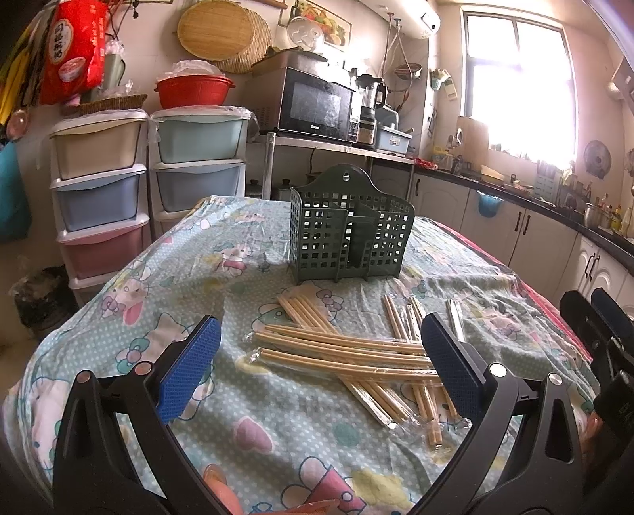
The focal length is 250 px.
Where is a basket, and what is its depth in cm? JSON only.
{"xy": [348, 229], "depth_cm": 33.3}
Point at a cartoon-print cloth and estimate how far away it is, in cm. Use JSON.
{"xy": [289, 439], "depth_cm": 13.2}
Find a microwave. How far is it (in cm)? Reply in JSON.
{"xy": [291, 101], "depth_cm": 78.2}
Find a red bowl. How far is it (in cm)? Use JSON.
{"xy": [188, 90], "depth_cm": 57.0}
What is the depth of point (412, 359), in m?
0.203
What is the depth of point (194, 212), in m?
0.559
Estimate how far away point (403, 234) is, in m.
0.357
